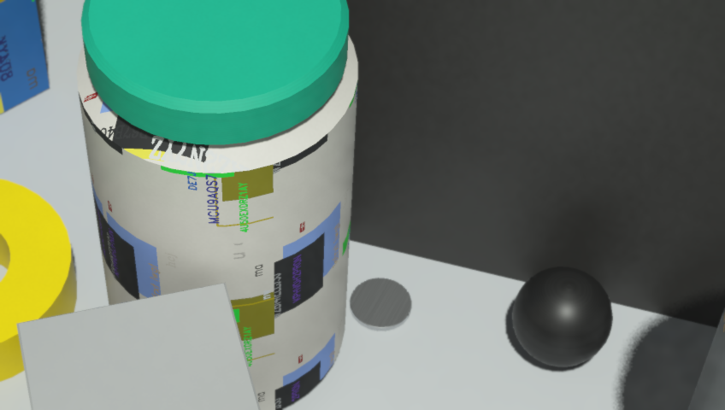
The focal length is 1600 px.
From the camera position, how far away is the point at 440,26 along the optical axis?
43.7cm

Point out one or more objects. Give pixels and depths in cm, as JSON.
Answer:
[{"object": "coin", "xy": [380, 304], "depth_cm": 50.1}]

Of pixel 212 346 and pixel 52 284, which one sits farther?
pixel 52 284

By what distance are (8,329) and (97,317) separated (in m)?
0.08

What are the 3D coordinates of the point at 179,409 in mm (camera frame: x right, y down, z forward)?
(-44, 49, 385)

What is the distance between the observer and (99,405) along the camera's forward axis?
385mm

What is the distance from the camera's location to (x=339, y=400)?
48.0 cm

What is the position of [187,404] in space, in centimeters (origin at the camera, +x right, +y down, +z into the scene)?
(-4.2, 4.8, 38.6)

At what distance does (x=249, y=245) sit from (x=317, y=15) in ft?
0.20

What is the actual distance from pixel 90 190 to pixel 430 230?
0.12 m

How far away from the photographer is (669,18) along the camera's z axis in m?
0.41

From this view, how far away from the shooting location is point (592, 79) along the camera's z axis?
436 mm

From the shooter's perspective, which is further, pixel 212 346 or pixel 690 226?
pixel 690 226

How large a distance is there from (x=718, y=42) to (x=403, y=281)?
0.14 metres

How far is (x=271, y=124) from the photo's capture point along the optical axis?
1.242ft

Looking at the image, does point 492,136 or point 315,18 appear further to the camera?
point 492,136

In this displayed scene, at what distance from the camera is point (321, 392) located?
482mm

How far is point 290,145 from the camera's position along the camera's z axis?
387 millimetres
